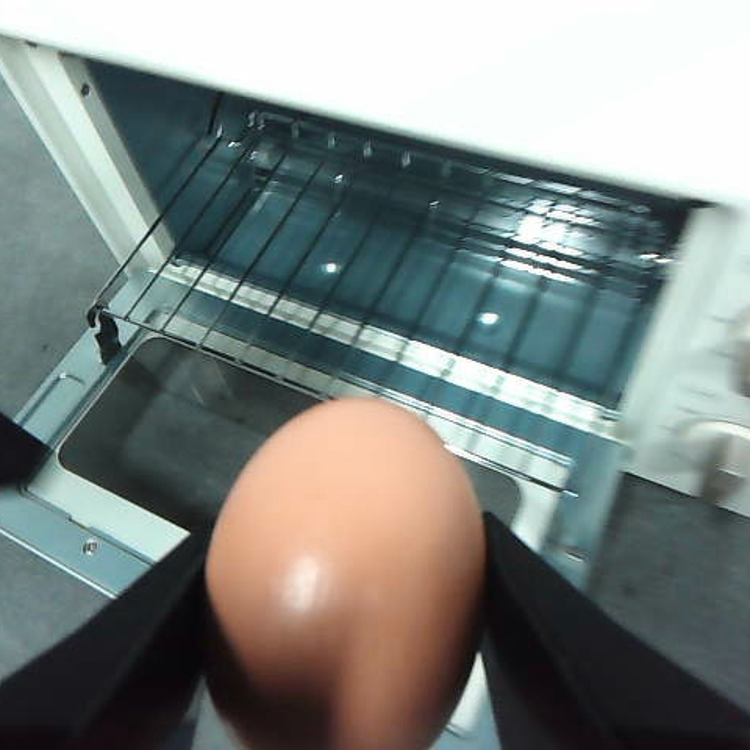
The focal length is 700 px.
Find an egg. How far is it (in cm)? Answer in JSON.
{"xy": [347, 553], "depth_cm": 8.8}
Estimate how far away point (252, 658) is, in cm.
8.8
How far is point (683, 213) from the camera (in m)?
0.211
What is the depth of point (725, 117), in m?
0.196
